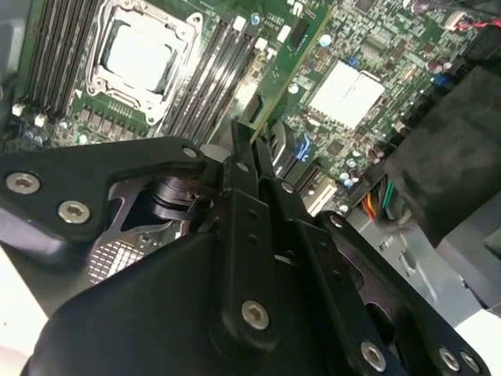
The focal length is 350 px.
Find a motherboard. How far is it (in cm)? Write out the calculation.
Pixel: (177, 45)
Opposite edges: (29, 22), (416, 103)
Apparent size = √((416 - 29)² + (103 - 22)²) = 395 px
Actual size ≈ 31.6 cm
Distance from the camera = focal length × actual size / apparent size = 350 × 31.6 / 395 = 28.0 cm
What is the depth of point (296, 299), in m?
0.082
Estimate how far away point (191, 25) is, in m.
0.260
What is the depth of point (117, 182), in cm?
8.8
